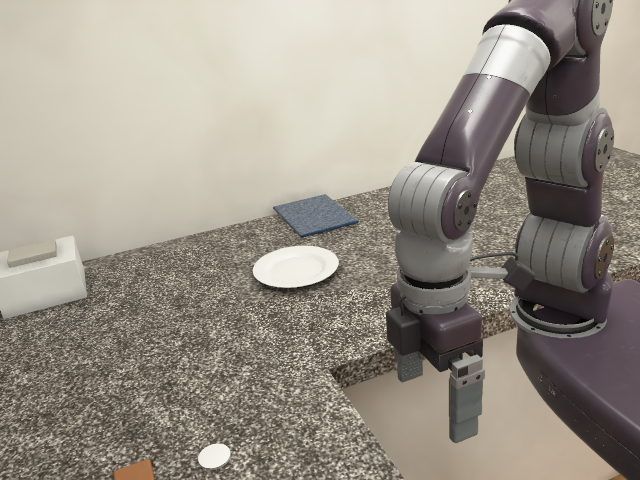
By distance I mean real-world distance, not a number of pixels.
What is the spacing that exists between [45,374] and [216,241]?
74.3cm

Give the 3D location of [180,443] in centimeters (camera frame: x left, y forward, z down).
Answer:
(28.1, 119.6, 41.0)

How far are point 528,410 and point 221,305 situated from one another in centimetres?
97.2

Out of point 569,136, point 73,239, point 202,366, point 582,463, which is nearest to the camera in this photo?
point 569,136

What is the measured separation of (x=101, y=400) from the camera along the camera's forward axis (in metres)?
1.339

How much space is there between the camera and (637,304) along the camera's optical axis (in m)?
0.851

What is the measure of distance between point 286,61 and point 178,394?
123.9cm

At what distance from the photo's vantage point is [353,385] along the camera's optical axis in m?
1.480

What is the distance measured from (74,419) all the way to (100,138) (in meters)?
0.986

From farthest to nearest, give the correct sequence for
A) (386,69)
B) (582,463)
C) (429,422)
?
(386,69)
(582,463)
(429,422)

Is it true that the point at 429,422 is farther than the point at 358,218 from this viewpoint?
No

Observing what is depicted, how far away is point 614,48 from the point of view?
261.4 centimetres

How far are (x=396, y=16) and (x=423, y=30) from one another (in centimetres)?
12.9

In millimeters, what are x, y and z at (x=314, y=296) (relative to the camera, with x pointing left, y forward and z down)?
(15, 1656, 157)

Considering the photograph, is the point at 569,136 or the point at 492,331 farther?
the point at 492,331

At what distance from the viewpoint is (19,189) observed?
1902 millimetres

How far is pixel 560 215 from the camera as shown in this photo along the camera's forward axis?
0.761 meters

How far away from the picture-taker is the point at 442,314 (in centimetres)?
55.1

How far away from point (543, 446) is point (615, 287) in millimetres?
1188

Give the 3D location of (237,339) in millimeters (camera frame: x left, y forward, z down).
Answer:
(209, 1503, 252)

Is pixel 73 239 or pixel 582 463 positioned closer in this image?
pixel 73 239

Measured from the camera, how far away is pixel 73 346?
1.543 metres

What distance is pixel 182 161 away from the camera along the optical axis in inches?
81.47
